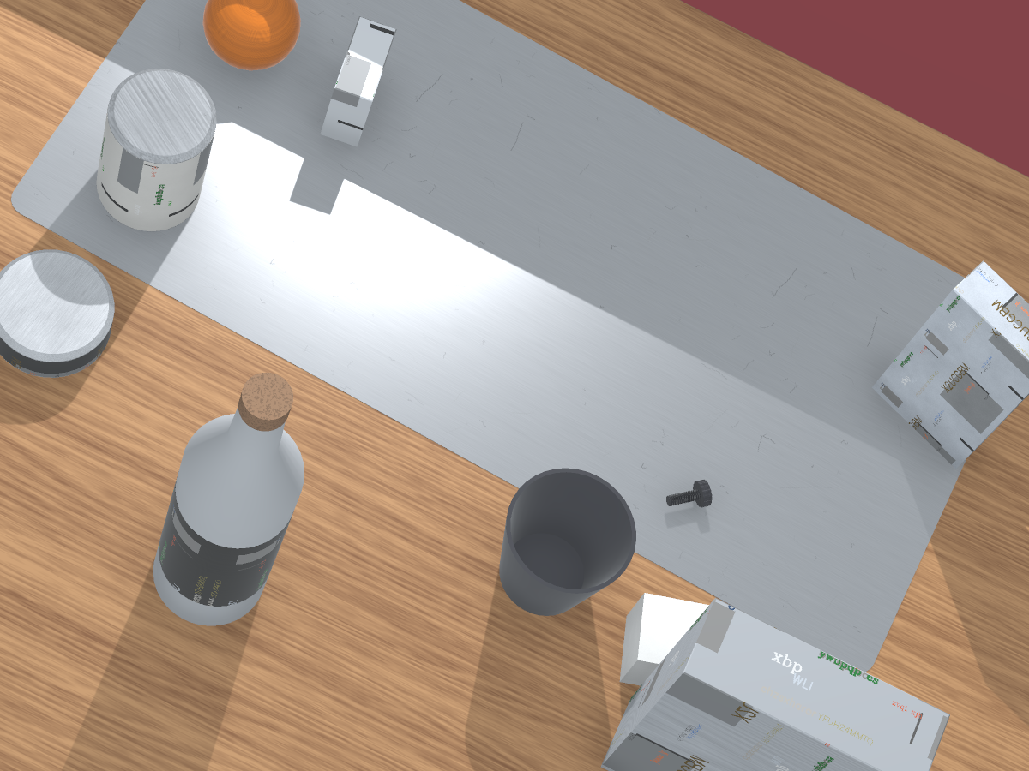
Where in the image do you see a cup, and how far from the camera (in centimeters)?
[564, 540], 188.7 centimeters

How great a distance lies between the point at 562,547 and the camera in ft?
6.184

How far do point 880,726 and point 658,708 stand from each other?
14.2cm

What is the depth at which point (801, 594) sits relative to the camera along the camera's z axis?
75.33 inches

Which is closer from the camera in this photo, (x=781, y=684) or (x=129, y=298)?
(x=781, y=684)

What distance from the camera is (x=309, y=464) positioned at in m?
1.874

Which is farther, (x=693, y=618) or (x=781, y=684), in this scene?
(x=693, y=618)

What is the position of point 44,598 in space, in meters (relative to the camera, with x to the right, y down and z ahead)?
(-0.313, 0.142, 1.794)

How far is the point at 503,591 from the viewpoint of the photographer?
1.867m

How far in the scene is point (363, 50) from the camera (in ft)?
6.353

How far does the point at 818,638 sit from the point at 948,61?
65.5 cm

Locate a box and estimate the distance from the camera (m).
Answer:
(963,366), 1.891 m

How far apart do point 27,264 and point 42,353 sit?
6.7cm

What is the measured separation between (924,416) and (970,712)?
21.8 centimetres

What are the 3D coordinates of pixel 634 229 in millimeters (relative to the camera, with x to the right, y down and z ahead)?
(89, -116, 2005)

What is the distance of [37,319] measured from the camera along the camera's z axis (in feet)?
6.024

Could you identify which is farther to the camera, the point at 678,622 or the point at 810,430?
the point at 810,430

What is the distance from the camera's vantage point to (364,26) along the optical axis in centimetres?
194.5

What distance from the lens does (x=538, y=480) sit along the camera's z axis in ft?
5.952
